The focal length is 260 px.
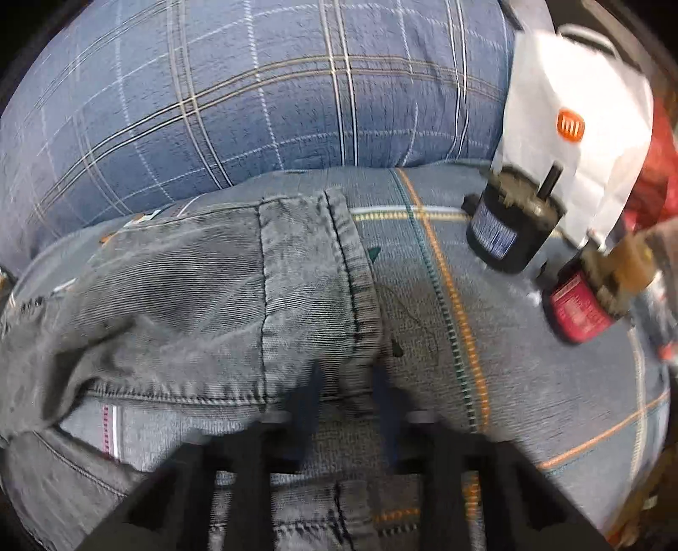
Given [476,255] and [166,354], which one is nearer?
[166,354]

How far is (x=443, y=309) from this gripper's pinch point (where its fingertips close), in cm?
6.7

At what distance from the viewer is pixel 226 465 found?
0.197 ft

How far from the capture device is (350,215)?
183 millimetres

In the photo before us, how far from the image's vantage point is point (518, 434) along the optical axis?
0.108m

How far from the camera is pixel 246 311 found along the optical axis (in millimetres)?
139

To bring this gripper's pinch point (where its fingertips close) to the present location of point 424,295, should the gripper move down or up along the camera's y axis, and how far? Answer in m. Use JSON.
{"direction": "up", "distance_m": 0.037}

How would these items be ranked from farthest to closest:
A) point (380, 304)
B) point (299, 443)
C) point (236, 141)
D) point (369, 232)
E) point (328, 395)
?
point (236, 141), point (369, 232), point (380, 304), point (328, 395), point (299, 443)

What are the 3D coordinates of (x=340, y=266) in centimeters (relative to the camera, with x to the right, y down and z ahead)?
(-0.1, -1.7, 15.4)

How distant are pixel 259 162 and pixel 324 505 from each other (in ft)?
0.979

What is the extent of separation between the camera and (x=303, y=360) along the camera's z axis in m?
0.125

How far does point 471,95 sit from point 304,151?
20.0cm

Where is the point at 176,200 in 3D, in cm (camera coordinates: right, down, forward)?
(-20.9, -11.9, 26.0)

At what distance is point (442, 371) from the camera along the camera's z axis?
0.414ft

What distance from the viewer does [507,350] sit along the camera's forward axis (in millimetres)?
132

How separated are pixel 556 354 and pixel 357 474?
0.145 m

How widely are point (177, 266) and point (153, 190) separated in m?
0.208

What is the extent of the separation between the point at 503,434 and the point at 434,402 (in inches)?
1.98

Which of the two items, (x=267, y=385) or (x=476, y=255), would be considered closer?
(x=267, y=385)

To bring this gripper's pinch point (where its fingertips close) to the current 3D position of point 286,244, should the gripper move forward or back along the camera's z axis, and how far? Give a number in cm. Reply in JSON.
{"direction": "forward", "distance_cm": 3.2}

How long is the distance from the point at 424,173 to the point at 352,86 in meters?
0.121

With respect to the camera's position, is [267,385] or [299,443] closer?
[299,443]

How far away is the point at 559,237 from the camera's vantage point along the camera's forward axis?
0.179 metres

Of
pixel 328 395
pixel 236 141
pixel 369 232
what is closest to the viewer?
pixel 328 395

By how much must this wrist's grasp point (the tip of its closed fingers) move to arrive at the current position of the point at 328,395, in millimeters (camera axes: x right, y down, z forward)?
(-8, 11, -12)

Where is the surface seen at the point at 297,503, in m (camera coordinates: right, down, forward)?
(-0.022, 0.099, 0.093)

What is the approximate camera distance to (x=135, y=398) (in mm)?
112
